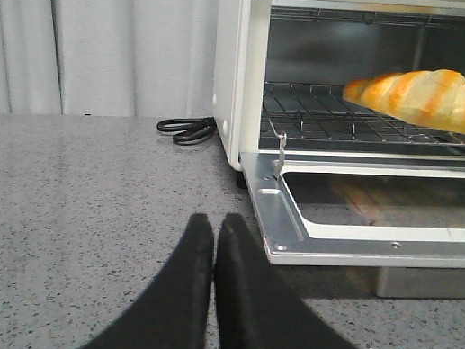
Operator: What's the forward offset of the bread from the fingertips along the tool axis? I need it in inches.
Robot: 11.2 inches.
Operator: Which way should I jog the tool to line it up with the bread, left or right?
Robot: Going by the photo, right.
